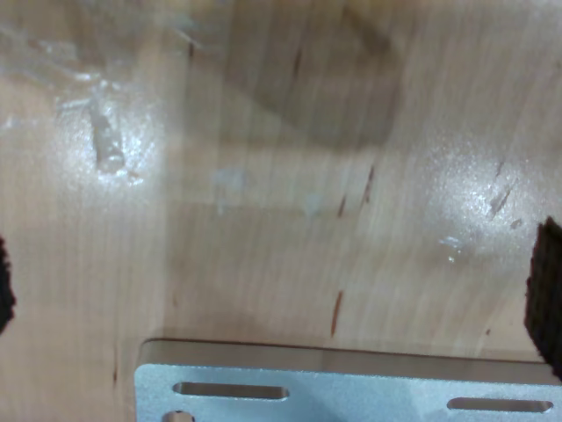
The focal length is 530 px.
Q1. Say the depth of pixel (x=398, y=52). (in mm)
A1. 105 mm.

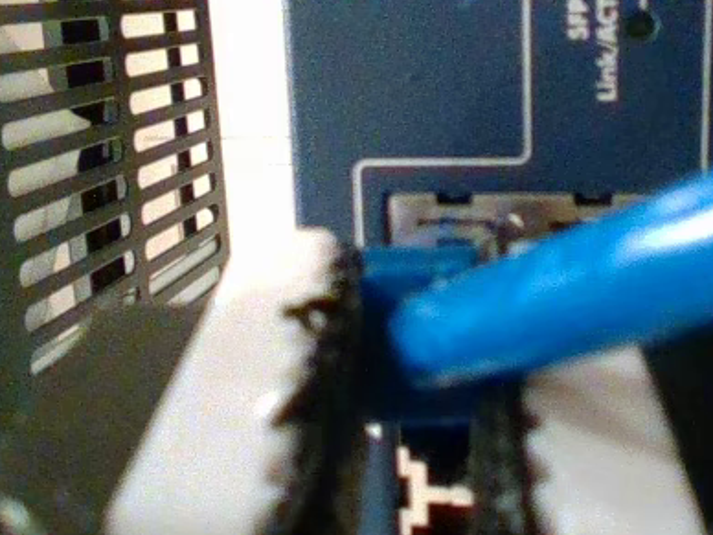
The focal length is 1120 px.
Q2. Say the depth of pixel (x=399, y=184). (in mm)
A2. 106 mm.

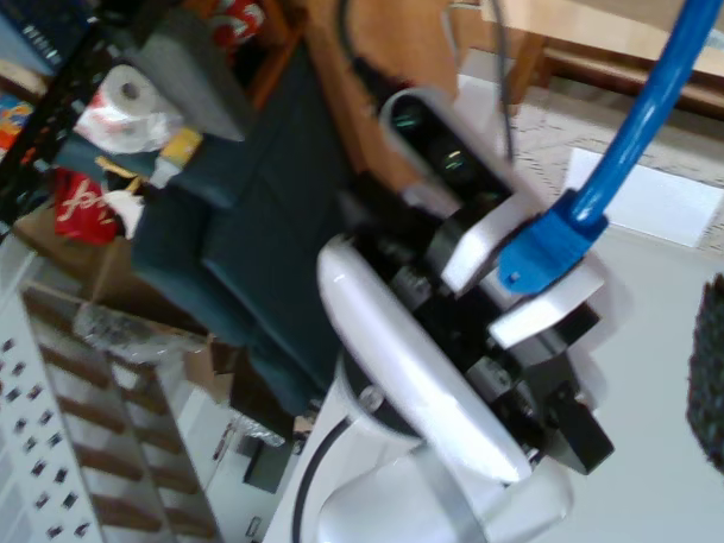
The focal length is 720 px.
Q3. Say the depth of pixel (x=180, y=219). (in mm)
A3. 2041 mm.

